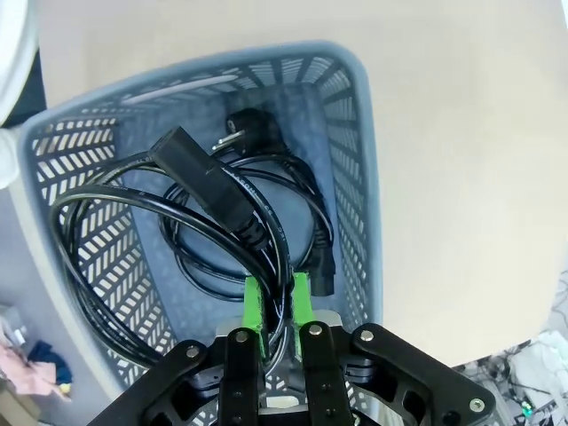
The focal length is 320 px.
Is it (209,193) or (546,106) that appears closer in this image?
(209,193)

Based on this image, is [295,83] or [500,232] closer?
[295,83]

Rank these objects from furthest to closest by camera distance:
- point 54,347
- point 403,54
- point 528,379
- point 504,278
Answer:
point 54,347
point 528,379
point 504,278
point 403,54

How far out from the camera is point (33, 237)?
4.283 feet

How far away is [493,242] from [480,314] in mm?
103

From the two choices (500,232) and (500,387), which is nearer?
(500,232)

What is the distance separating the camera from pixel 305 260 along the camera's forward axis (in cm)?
30.3

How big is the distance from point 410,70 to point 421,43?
29 mm

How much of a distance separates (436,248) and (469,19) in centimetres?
24.0

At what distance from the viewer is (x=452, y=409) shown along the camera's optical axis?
68mm

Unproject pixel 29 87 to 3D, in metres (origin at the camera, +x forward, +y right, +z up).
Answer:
(0.262, -0.294, 0.149)

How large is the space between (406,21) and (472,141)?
0.434ft

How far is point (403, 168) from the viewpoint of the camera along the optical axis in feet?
0.946

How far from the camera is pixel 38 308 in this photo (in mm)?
1479

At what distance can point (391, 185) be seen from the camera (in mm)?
295

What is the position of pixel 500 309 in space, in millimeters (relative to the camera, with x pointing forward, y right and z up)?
(345, 281, -120)

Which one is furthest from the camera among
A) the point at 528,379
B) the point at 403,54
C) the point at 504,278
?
the point at 528,379

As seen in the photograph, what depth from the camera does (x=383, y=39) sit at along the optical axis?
0.248m

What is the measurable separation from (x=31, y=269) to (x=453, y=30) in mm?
2004

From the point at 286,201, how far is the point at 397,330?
20.8 centimetres

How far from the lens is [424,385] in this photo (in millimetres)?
79

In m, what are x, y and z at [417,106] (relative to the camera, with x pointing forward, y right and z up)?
(0.268, 0.121, 0.102)

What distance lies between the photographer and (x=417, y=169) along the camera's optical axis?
288 mm
